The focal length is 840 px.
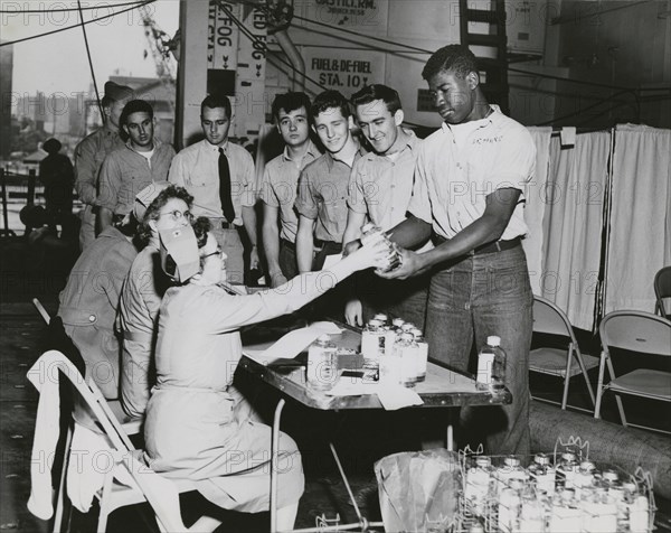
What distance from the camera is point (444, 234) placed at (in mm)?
4105

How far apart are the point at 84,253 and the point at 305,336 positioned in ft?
4.87

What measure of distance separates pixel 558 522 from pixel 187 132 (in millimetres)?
7270

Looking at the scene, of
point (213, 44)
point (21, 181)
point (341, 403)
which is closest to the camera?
point (341, 403)

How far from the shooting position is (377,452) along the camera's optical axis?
5.37 m

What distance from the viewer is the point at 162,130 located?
1808 cm

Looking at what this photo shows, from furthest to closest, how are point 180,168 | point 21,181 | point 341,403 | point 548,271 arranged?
1. point 21,181
2. point 548,271
3. point 180,168
4. point 341,403

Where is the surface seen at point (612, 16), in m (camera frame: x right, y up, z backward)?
(4.66, 4.21, -14.22)

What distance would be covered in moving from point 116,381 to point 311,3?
1032cm

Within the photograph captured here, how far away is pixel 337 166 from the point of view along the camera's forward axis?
539cm

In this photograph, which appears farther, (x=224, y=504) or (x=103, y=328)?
(x=103, y=328)

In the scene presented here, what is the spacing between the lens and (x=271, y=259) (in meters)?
5.98

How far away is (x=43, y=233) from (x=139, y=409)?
9886 mm

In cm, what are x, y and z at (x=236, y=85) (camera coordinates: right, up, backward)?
(-110, 201, -940)

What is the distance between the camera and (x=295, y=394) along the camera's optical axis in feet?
10.2

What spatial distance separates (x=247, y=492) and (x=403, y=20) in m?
12.0

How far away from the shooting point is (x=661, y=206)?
715cm

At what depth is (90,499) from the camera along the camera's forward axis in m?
3.26

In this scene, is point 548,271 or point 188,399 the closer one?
point 188,399

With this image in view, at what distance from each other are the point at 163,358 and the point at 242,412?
2.48 feet

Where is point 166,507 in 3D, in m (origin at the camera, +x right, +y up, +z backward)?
(-0.60, -0.86, -3.01)

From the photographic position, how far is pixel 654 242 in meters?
7.22
